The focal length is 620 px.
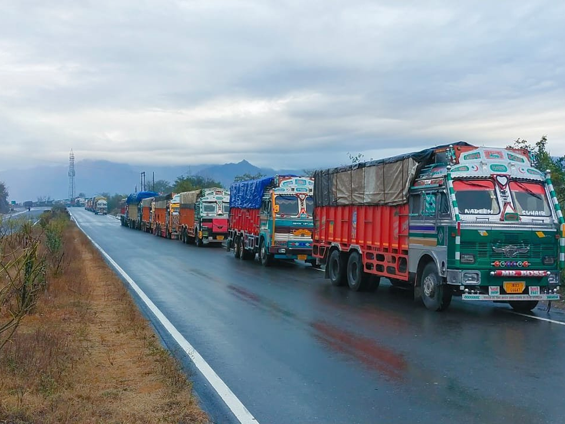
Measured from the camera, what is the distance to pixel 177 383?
23.4 feet

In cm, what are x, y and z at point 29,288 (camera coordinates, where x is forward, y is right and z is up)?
(1107, -454, -138)

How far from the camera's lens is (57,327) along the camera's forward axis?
10.6 metres

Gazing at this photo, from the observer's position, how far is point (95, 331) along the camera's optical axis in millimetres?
10527

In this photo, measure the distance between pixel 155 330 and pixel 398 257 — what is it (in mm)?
5841

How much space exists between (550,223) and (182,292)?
28.3ft

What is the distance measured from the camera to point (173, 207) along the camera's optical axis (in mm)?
43409

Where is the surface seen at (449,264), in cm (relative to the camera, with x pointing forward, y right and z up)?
(1163, 314, -99)

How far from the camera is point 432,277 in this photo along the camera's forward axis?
12472mm

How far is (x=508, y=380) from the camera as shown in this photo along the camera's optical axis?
24.1 ft

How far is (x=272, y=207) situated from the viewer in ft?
74.1

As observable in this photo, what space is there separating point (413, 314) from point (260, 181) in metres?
13.2

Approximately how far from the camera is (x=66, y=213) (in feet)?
249

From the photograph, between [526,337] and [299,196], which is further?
[299,196]

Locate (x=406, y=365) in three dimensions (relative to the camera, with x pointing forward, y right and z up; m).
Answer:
(8.09, 1.62, -2.01)

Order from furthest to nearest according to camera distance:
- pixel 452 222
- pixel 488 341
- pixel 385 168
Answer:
pixel 385 168 → pixel 452 222 → pixel 488 341

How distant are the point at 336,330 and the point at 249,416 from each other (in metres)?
4.60

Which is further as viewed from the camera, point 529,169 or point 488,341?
point 529,169

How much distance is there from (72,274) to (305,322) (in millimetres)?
9933

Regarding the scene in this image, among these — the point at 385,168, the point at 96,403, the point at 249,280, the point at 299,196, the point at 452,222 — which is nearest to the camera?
the point at 96,403

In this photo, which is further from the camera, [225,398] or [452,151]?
[452,151]

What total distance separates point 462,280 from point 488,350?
261 cm

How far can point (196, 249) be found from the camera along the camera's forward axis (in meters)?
32.5
